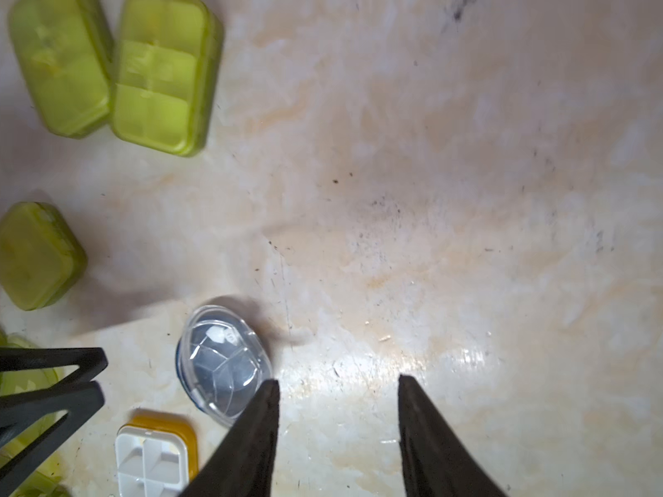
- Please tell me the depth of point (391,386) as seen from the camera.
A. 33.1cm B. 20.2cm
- B
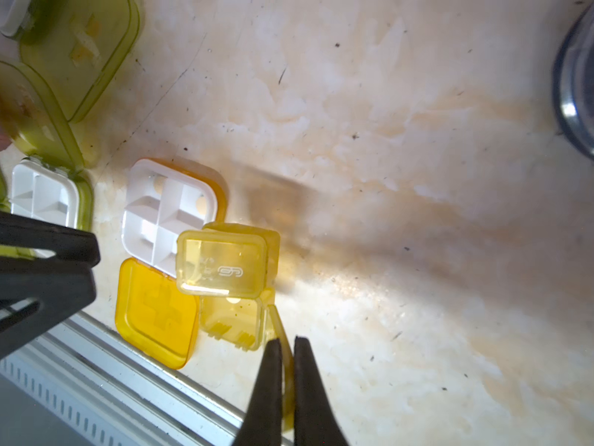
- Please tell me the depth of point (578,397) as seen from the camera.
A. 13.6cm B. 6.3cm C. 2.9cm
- A
